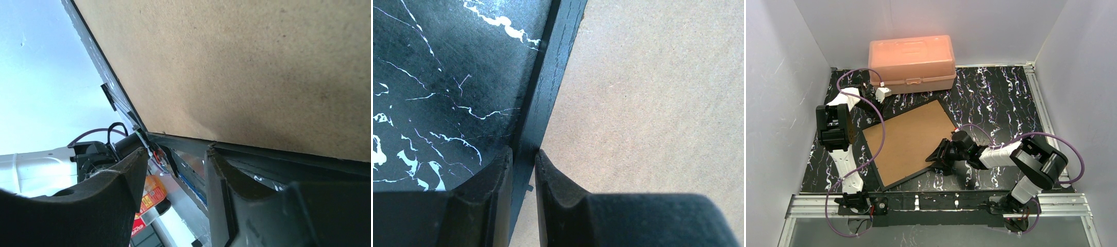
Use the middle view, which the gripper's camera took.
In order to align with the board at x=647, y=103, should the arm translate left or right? right
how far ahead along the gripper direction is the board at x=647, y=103 0.033 m
